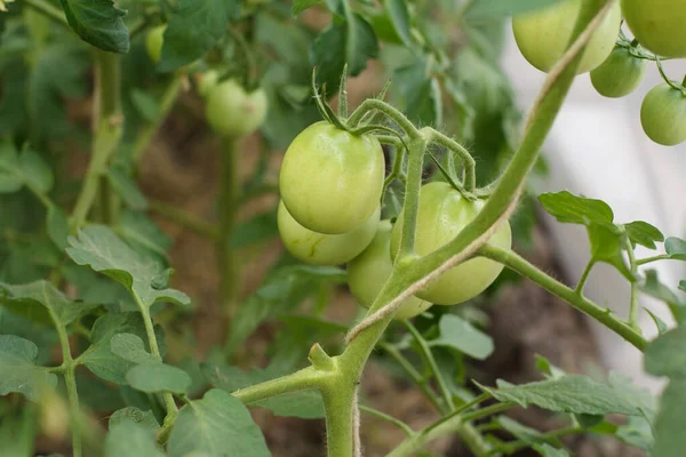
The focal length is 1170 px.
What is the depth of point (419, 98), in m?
0.670
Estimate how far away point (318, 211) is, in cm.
52.4
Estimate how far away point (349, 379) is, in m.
0.516
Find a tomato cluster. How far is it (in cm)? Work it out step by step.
Location: (356, 226)
Opposite edges: (282, 167), (486, 286)
Size in pixels = √((486 - 282)² + (286 - 167)²) = 236 px
True size ≈ 10.6 cm
Distance from the camera = focal length × true size / size in pixels = 1170 × 10.6 / 236 = 52.6 cm
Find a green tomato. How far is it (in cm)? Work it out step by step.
Location: (441, 231)
Opposite edges: (430, 183), (471, 297)
Size in pixels = √((471 - 430)² + (297 - 183)²) = 121 px
True size ≈ 5.5 cm
Distance from the camera = focal length × true size / size in pixels = 1170 × 5.5 / 121 = 53.2 cm
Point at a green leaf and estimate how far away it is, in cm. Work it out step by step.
Location: (566, 395)
Opposite edges: (481, 387), (638, 408)
Size in pixels = √((638 - 481)² + (408 - 387)²) = 158 px
True size ≈ 7.6 cm
Distance from the camera = focal length × true size / size in pixels = 1170 × 7.6 / 158 = 56.3 cm
